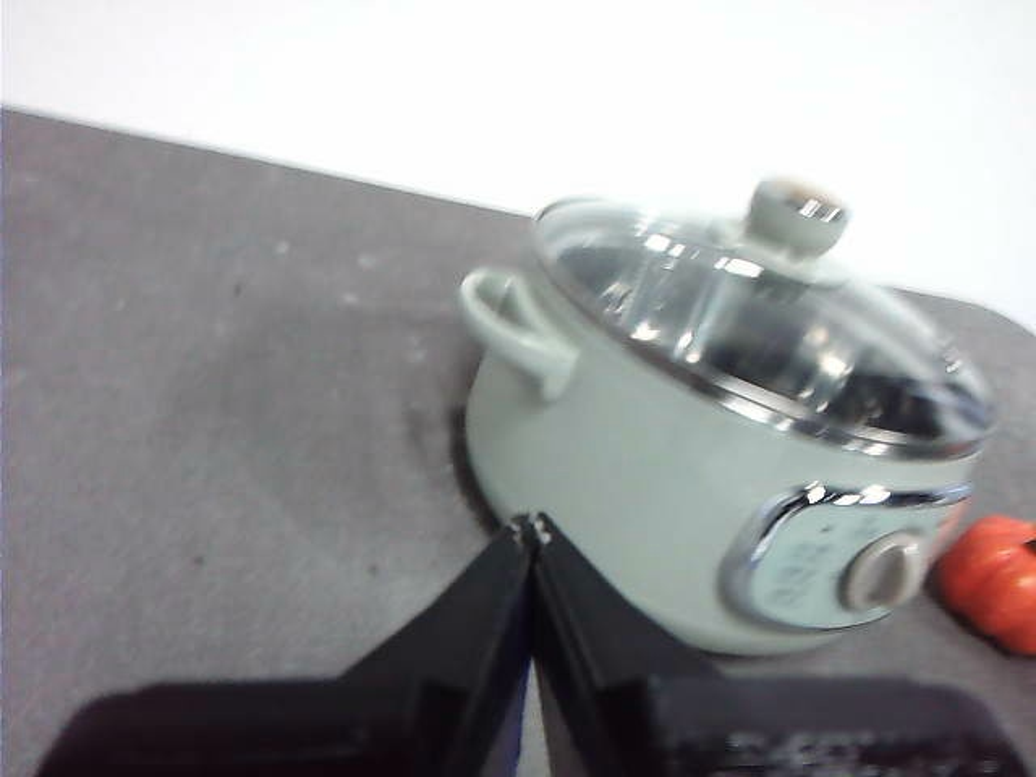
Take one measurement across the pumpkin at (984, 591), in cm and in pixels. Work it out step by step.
Physical size ≈ 6.8 cm
Edges: (984, 518), (984, 635)
Apparent size = 635 - 518 = 117 px
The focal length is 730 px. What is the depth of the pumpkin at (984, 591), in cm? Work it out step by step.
Depth = focal length * physical size / apparent size = 730 * 6.8 / 117 = 42.4 cm
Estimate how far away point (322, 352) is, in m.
0.476
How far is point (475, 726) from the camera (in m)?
0.078
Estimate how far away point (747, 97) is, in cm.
84.7
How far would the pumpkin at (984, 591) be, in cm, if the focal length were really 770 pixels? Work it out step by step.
Depth = focal length * physical size / apparent size = 770 * 6.8 / 117 = 44.8 cm
